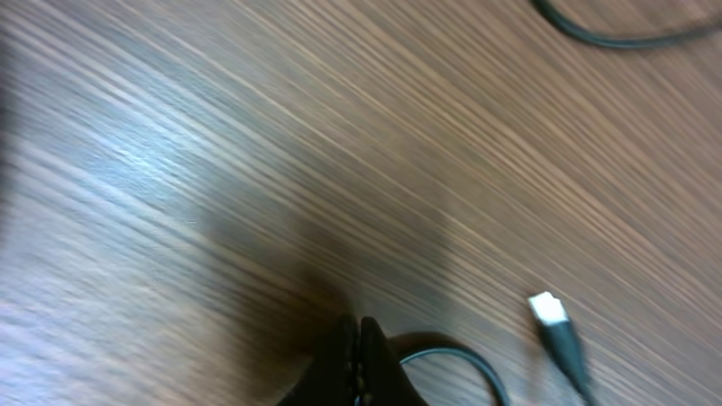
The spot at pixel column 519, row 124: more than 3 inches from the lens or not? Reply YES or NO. YES.
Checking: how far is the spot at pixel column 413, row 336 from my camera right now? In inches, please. It's roughly 4.2 inches from the lens.
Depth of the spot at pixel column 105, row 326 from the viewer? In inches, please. Looks like 3.3 inches.
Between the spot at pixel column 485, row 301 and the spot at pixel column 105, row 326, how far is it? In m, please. Somewhere around 0.103 meters.
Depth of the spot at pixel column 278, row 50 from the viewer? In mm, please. The depth is 96 millimeters.
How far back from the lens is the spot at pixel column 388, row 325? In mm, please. The depth is 105 millimeters.
